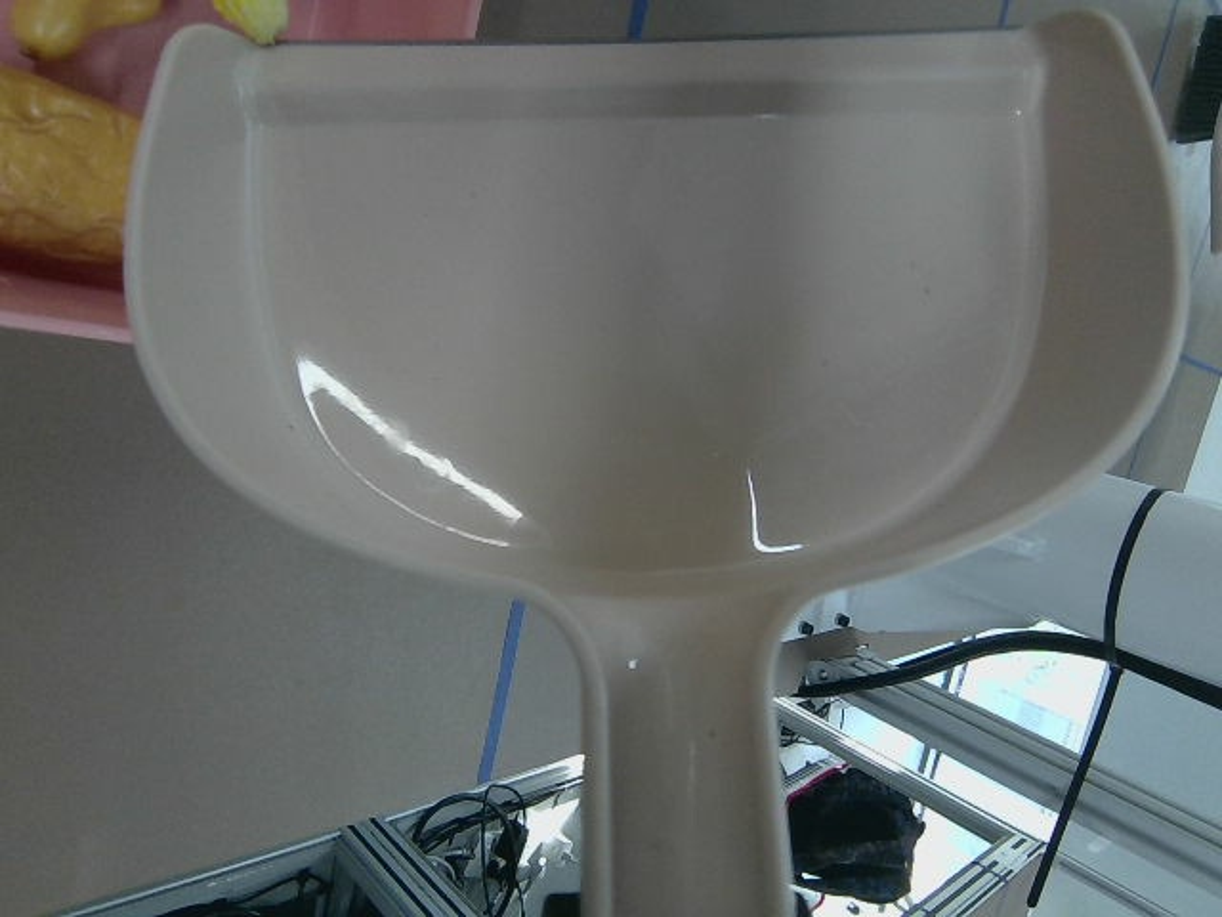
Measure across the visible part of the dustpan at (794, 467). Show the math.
True size ~ 16.6 cm
Endpoints: (221, 475), (1108, 463)
Size in the image = sqrt((1108 - 221)**2 + (475 - 463)**2) = 887 px
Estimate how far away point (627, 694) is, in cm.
13.9
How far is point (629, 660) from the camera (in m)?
0.141
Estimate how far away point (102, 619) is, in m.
0.367
